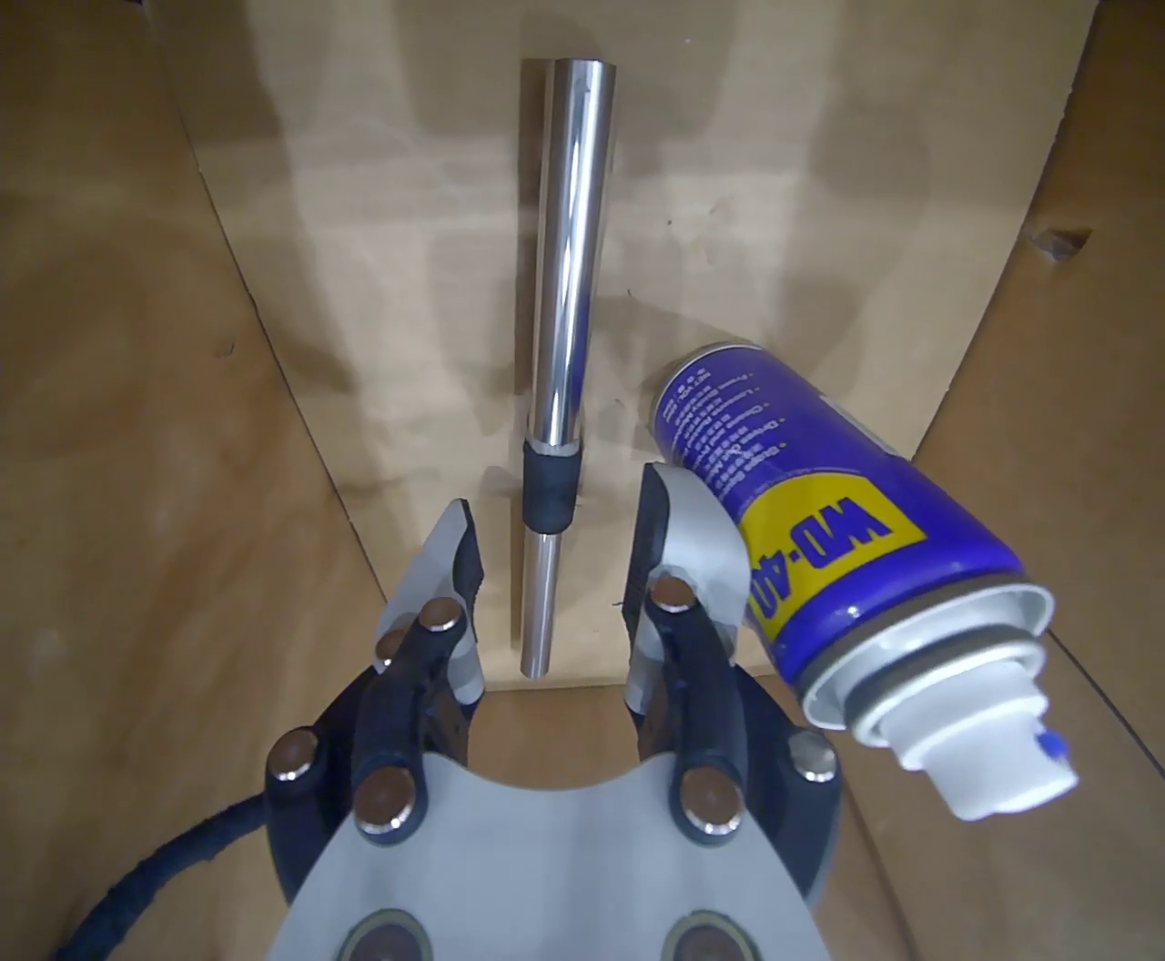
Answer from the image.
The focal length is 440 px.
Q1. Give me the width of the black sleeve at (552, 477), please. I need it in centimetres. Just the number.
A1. 1.8

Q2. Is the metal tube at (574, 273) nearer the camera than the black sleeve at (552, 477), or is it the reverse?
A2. metal tube

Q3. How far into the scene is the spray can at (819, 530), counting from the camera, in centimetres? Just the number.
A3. 8.3

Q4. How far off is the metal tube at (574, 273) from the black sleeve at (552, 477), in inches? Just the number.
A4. 2.4

